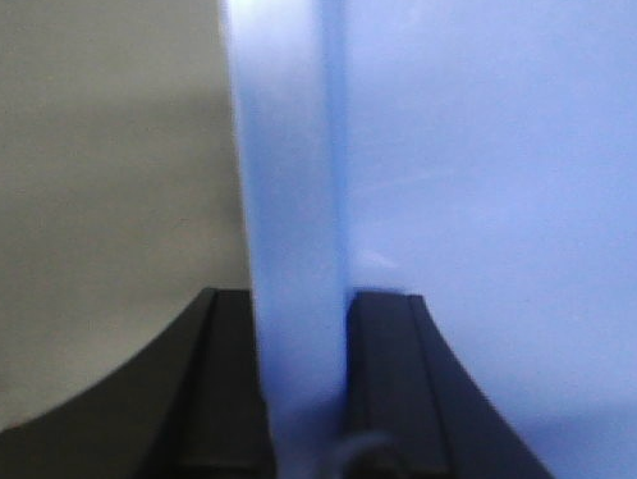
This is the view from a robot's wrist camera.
camera to the point at <494, 374> distance pls
I need it in centimeters. Answer in JSON.
=> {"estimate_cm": 15.0}
please estimate depth for the point at <514, 457>
I need it in centimeters. Answer in JSON.
=> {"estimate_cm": 7.4}
Along the viewing direction, how far away is the point at <473, 69>? I need it in centimeters. Answer in JSON.
=> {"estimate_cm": 12.6}
Depth to the point at <230, 365>, please. I need it in centimeters. Answer in JSON.
=> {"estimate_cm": 9.2}
Depth reading at the point at <526, 323>? I need it in centimeters. Answer in JSON.
=> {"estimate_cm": 14.6}
Identify the one closer to the camera: the point at <269, 261> or the point at <623, 22>. Answer in JSON.
=> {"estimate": "point at <269, 261>"}
Tell me how far it is between the point at <494, 374> and the point at <514, 457>. I need it in centimeters. Answer in JSON.
=> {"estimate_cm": 7.8}
